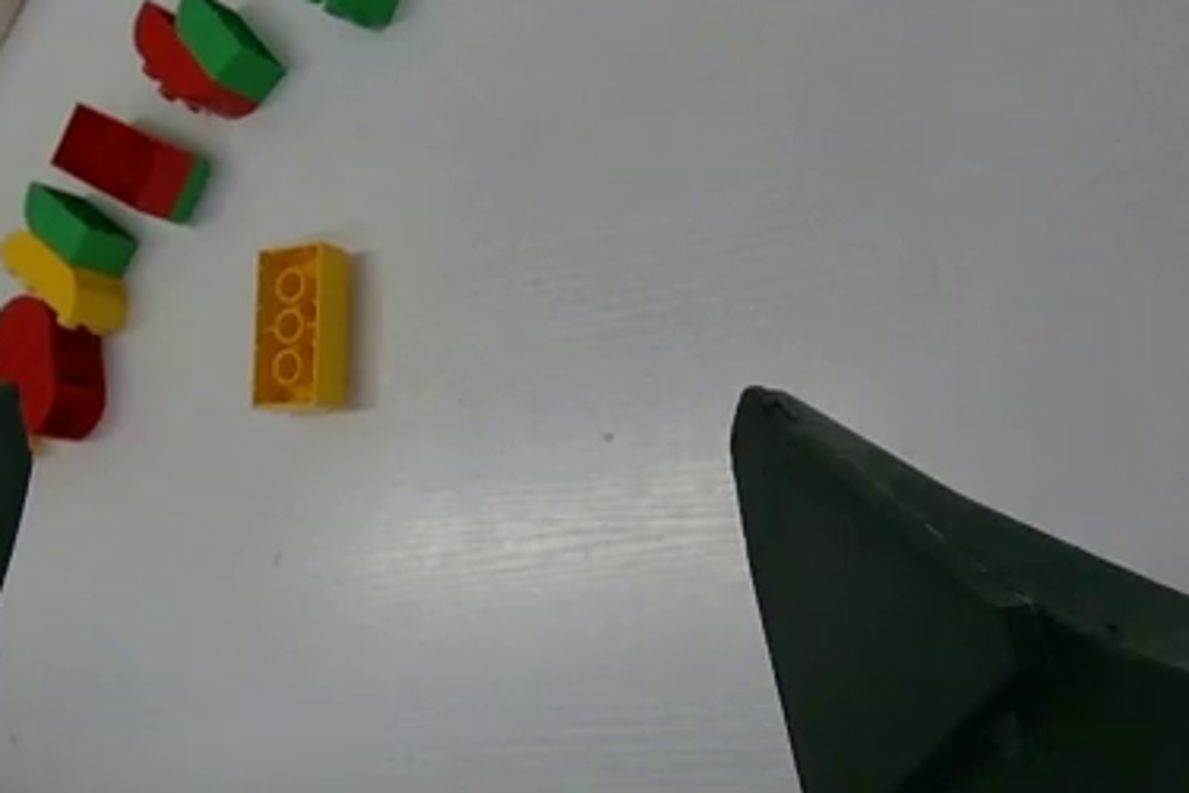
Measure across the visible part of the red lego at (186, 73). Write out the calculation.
Actual span ≈ 6.1 cm
Endpoints: (136, 21), (230, 118)
Apparent span = √((230 - 136)² + (118 - 21)²) = 135 px
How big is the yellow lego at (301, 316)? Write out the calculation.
Actual span ≈ 6.5 cm
Endpoints: (301, 244), (301, 409)
Apparent span = 409 - 244 = 165 px
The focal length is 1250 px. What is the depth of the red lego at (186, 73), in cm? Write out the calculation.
Distance = focal length · actual span / apparent span = 1250 · 6.1 / 135 = 56.5 cm
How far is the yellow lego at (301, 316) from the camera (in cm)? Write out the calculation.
Distance = focal length · actual span / apparent span = 1250 · 6.5 / 165 = 49.2 cm
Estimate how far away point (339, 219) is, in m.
0.506
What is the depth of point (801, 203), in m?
0.409
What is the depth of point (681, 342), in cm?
42.1
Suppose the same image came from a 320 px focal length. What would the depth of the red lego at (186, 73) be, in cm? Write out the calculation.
Distance = focal length · actual span / apparent span = 320 · 6.1 / 135 = 14.5 cm
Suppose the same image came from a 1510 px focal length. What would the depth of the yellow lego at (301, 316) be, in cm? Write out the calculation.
Distance = focal length · actual span / apparent span = 1510 · 6.5 / 165 = 59.5 cm
